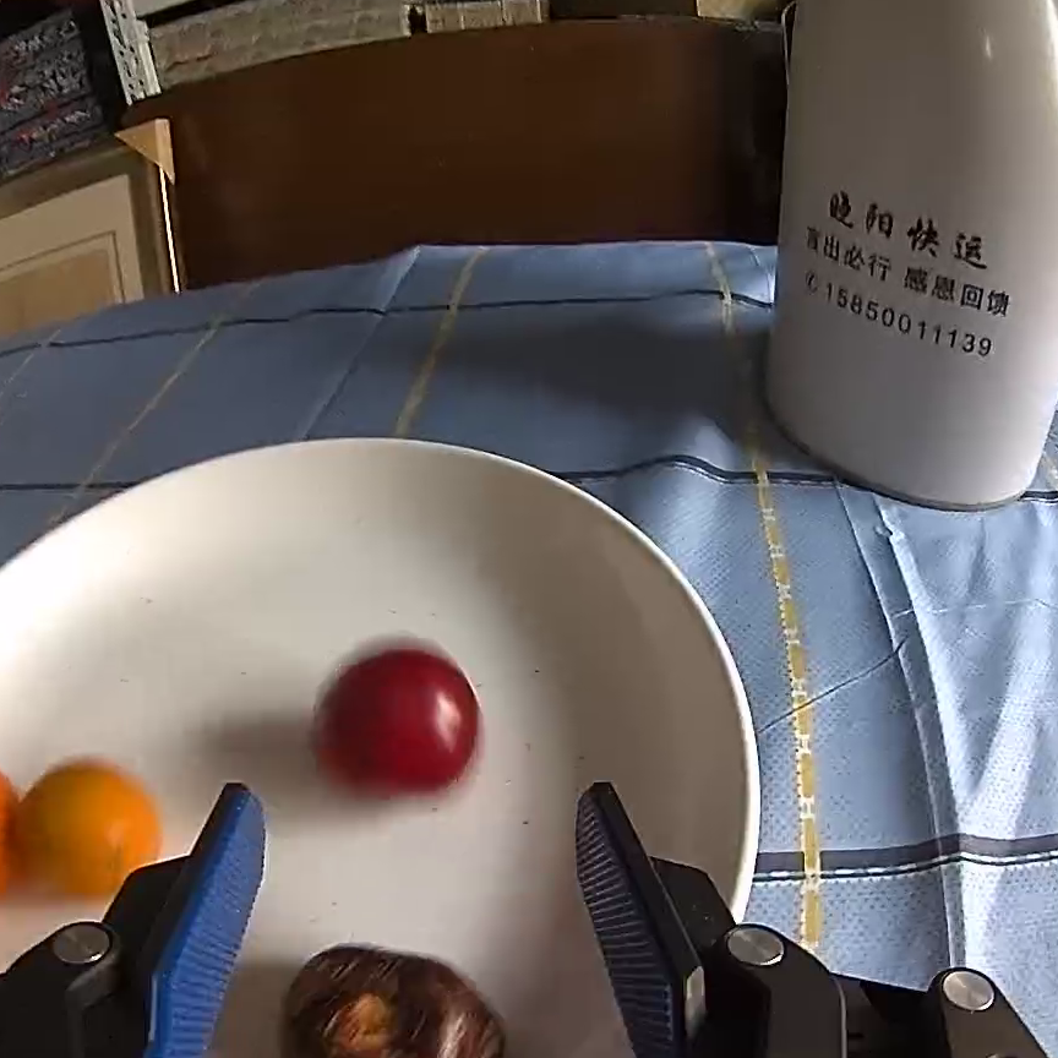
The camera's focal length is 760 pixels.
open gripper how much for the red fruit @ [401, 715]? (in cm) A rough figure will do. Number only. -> 4
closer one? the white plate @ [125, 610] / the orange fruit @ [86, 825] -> orange fruit
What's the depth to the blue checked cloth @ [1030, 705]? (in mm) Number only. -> 180
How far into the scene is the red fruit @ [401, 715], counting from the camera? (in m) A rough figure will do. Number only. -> 0.17
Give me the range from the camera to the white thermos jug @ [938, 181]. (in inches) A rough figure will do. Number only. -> 7
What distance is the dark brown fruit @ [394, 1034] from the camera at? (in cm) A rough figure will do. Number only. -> 13
